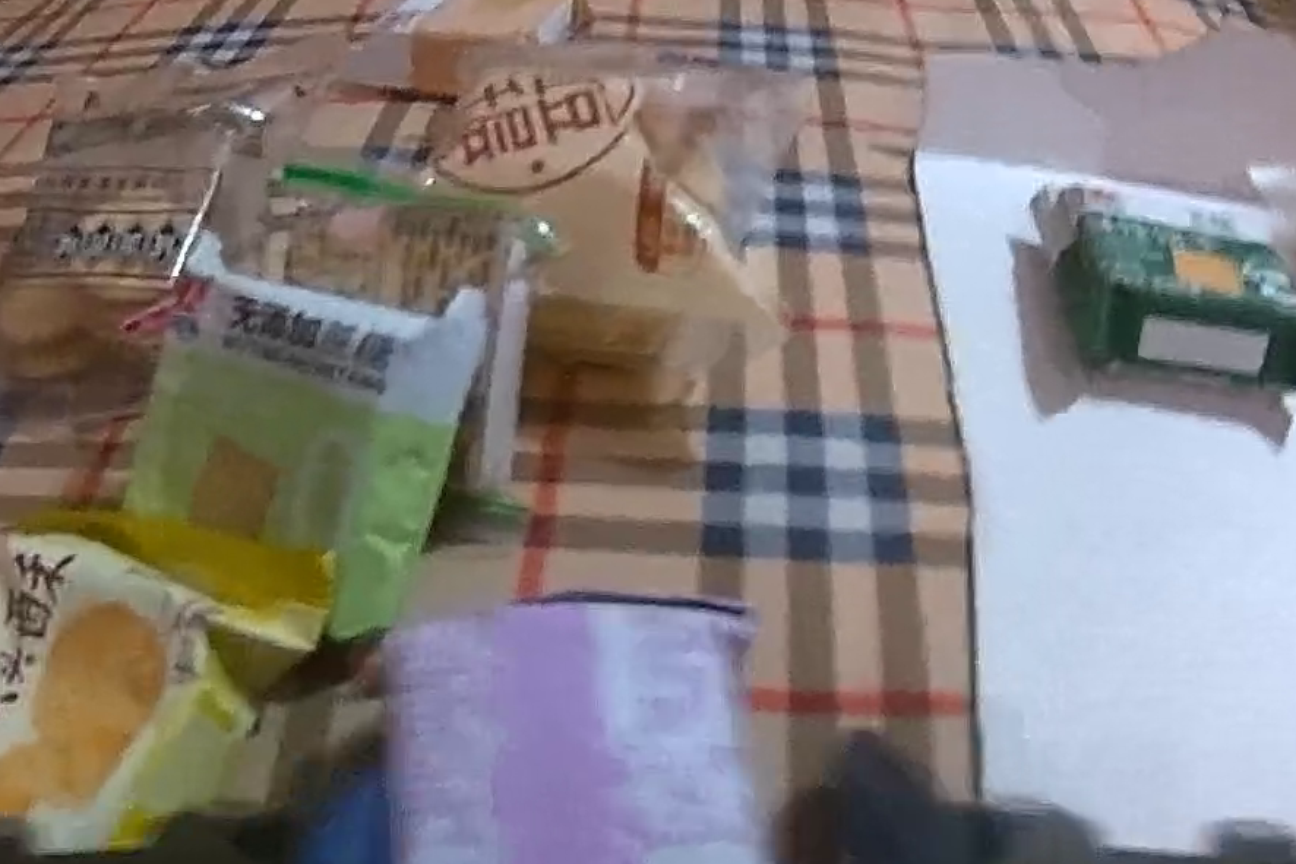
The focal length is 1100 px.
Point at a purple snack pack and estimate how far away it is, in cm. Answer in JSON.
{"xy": [574, 788], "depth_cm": 12.4}
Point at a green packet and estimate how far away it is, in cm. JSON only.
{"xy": [297, 411], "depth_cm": 17.0}
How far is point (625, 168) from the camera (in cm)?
19.9
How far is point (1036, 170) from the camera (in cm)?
28.5
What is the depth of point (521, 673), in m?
0.134
